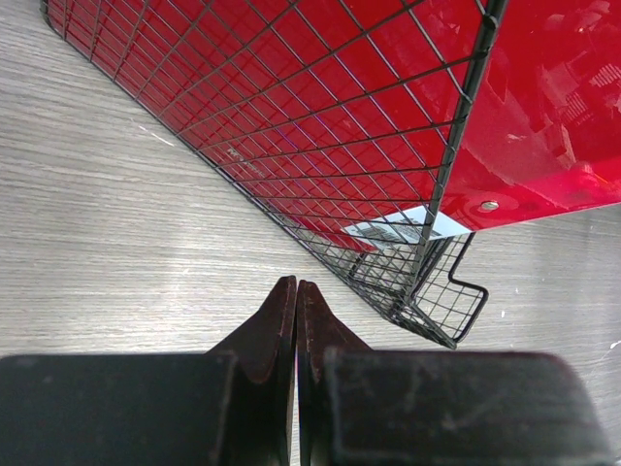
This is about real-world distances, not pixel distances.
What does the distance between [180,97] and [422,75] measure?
12.8 centimetres

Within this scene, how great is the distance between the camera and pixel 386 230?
21.3 cm

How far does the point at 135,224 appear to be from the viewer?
0.24m

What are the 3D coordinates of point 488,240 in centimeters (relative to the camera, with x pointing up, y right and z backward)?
(-0.7, 16.7, -39.7)

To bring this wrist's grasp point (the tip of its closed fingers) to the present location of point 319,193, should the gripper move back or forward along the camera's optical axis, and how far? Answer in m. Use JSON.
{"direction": "forward", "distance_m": 0.061}

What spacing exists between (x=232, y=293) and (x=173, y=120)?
0.372 ft

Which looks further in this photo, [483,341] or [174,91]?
[483,341]

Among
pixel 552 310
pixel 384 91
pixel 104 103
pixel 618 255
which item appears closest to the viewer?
pixel 384 91

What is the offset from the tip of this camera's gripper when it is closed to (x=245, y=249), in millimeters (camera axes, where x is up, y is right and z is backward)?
(8, -36, -127)

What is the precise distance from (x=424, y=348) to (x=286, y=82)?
0.29 m

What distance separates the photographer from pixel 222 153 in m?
0.23

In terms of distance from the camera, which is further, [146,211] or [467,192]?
[146,211]

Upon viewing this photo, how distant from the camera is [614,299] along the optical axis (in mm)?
523

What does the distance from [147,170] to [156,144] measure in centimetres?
1.6

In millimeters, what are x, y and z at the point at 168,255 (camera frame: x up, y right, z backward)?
(-14, -86, -252)

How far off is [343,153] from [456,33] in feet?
0.24

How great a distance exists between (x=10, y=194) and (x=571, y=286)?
525 millimetres

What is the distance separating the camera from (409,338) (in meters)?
0.35

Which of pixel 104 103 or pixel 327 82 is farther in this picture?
pixel 104 103

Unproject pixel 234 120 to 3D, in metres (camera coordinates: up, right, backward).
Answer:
(0.050, -0.034, -0.188)

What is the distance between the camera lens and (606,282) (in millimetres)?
511

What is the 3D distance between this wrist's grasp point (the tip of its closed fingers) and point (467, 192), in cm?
10.0

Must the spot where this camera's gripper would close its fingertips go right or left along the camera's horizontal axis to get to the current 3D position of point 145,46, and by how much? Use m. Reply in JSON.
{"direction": "left", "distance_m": 0.062}

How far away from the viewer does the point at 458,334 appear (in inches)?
15.05

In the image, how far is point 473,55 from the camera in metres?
0.09

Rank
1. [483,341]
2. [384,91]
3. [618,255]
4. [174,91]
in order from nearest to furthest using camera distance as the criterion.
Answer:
[384,91] < [174,91] < [483,341] < [618,255]

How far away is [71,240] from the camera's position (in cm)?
22.5
